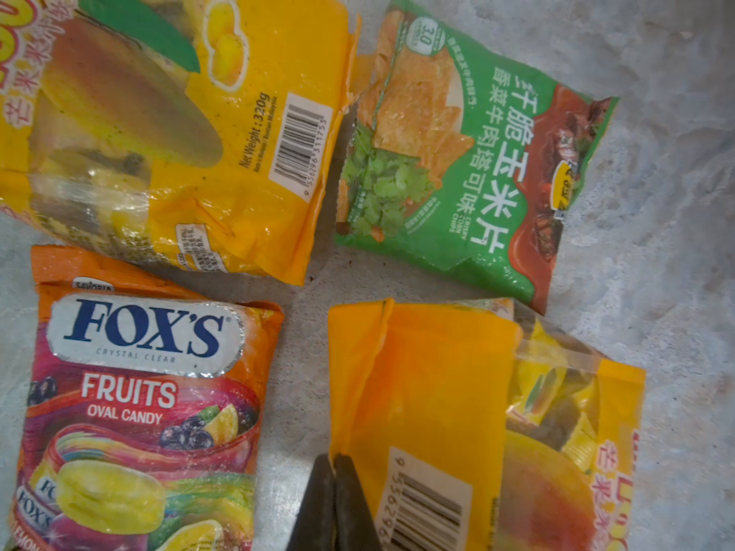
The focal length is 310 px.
> What's the camera's distance to the spot at [578, 406]?
11.8 cm.
> Give me the depth of the green corn-chip packet near [465, 157].
It's 17.1 cm away.
> Under 27 cm from the camera, the spot at [540, 143]? Answer yes or no.
yes
> How much distance separates the camera from the spot at [282, 385]?
17.5 cm.
